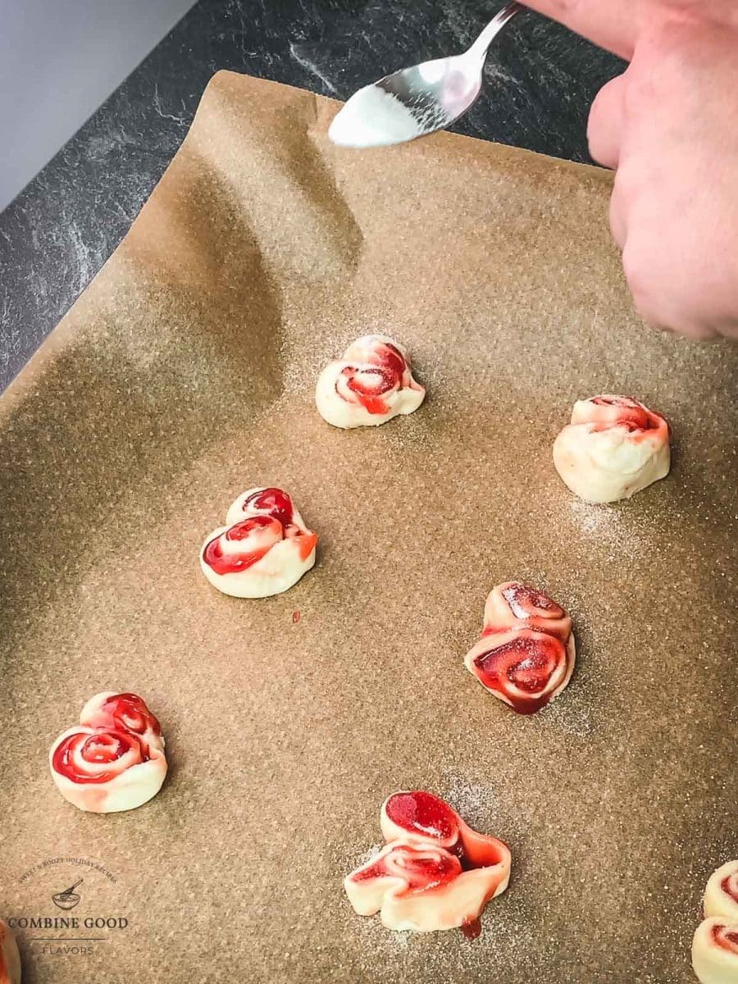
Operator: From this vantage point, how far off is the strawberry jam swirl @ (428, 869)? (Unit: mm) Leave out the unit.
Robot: 434
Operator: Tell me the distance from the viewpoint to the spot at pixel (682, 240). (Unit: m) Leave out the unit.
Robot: 0.379
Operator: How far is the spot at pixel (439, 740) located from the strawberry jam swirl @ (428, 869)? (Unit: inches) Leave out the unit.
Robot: 2.0
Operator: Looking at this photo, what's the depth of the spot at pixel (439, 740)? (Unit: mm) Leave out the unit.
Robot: 471
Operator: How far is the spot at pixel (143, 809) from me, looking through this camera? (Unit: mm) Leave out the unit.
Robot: 458
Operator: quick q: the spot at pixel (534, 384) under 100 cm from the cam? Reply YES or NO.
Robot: YES
